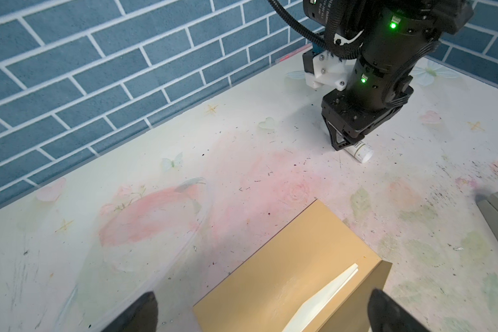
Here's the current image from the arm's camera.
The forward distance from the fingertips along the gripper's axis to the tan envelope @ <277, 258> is 15.1cm.
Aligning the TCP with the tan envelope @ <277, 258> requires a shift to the right.
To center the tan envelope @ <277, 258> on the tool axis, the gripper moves 2.6cm right and 13.4cm down.
